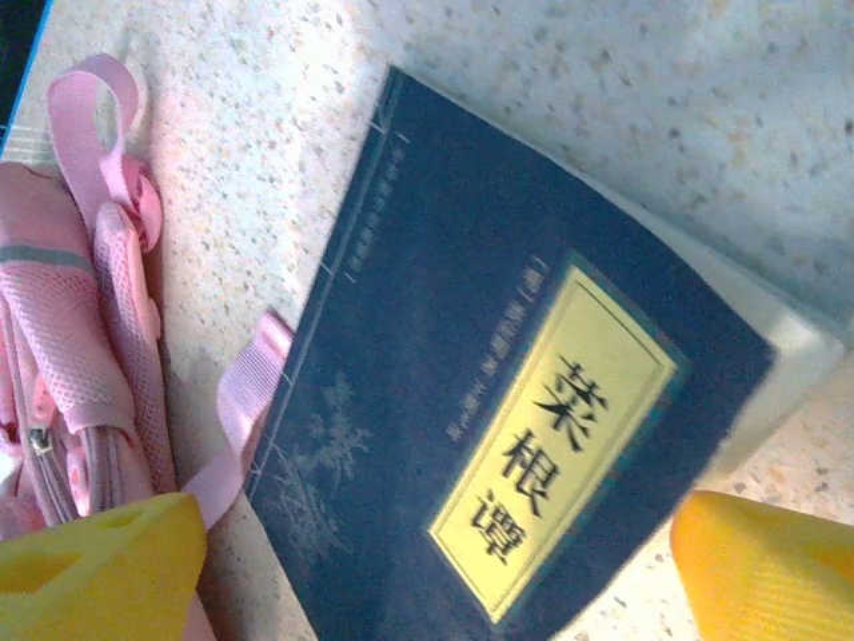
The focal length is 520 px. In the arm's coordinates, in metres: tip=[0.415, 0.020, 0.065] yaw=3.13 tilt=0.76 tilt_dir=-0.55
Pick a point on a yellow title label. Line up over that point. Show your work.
Yellow title label: at (554, 441)
Spot straight below the gripper: (533, 464)
Error right in the image: about 0.006 m
Error up in the image: about 0.007 m
Image right, in the arm's axes = (cos(yaw), sin(yaw)) = (cos(3.13), sin(3.13)) = (-1.000, 0.012)
Image up, in the arm's axes = (-sin(yaw), cos(yaw)) = (-0.012, -1.000)
Move = error right * image right + error up * image up = 0.006 * (-1.000, 0.012) + 0.007 * (-0.012, -1.000) = (-0.006, -0.007) m
Target = tip + move = (0.415, 0.020) + (-0.006, -0.007) = (0.409, 0.013) m
Distance to move = sqrt((-0.006)^2 + (-0.007)^2) = 0.009 m
Lined up already (within 0.02 m)? 0.009 < 0.02, so yes
